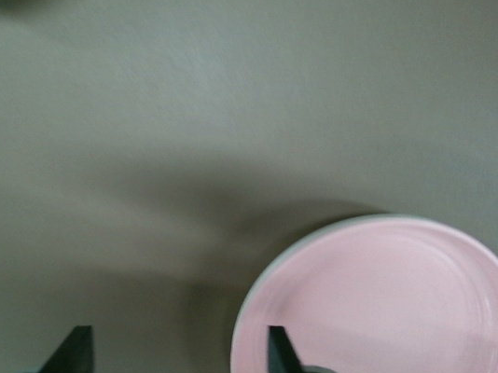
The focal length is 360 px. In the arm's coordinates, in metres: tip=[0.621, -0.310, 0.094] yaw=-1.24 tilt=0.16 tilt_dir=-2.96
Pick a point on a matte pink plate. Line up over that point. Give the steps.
Matte pink plate: pixel (380, 298)
Going straight down, the gripper lands at: (191, 255)
Error right in the picture: about 0.137 m
Error up in the picture: about -0.033 m
Picture right, in the arm's axes = (cos(yaw), sin(yaw)) = (cos(-1.24), sin(-1.24)) = (0.325, -0.946)
Picture up, in the arm's axes = (-sin(yaw), cos(yaw)) = (0.946, 0.325)
Move = error right * picture right + error up * picture up = 0.137 * (0.325, -0.946) + (-0.033) * (0.946, 0.325) = (0.013, -0.140) m
Goal = tip + move = (0.621, -0.310) + (0.013, -0.140) = (0.634, -0.450) m
Distance to move = sqrt(0.013^2 + (-0.140)^2) = 0.141 m
Lined up before moving (within 0.02 m)? 0.141 >= 0.02, so no
